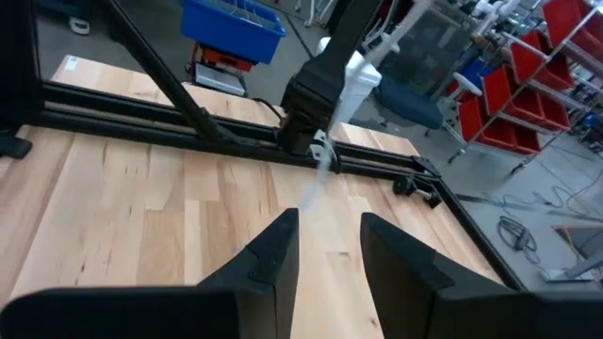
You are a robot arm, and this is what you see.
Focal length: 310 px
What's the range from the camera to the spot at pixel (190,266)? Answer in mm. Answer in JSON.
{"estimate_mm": 320}

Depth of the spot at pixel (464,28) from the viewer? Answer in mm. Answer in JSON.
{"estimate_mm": 2081}

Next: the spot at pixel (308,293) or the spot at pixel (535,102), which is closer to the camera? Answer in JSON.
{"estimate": "spot at pixel (308,293)"}

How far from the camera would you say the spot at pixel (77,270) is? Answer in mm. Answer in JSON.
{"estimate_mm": 272}

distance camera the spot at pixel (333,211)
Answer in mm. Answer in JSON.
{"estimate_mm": 479}

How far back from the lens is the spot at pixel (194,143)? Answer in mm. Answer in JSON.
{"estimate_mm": 441}

